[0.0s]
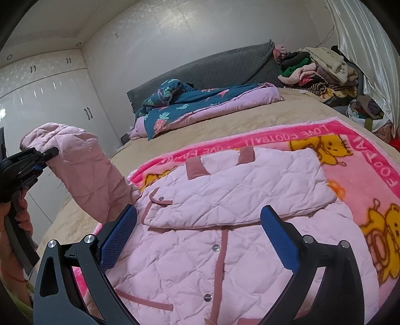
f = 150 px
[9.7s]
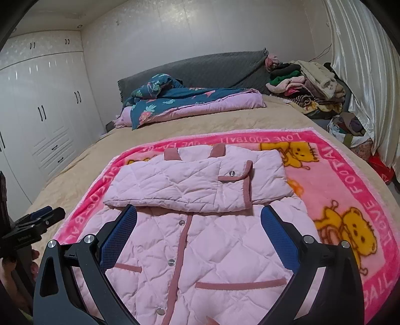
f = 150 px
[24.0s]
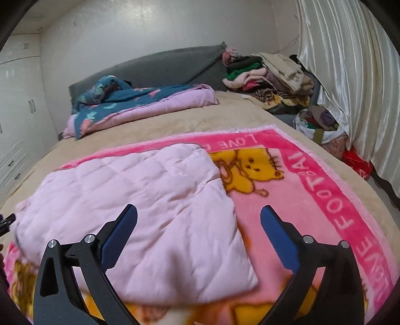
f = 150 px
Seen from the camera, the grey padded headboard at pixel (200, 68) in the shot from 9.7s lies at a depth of 173.7 centimetres.
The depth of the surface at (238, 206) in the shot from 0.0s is 28.0 centimetres.
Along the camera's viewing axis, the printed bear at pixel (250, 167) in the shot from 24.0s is 35.8 centimetres out.
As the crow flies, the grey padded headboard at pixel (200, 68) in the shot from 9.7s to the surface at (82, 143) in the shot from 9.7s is 219.7 centimetres.
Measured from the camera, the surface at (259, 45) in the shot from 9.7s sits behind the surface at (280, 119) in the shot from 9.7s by 70.7 centimetres.
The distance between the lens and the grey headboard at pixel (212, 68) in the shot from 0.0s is 167.4 centimetres.
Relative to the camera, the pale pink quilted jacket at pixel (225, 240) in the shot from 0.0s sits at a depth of 25.7 centimetres.
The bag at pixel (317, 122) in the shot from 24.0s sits 98.6 centimetres from the camera.
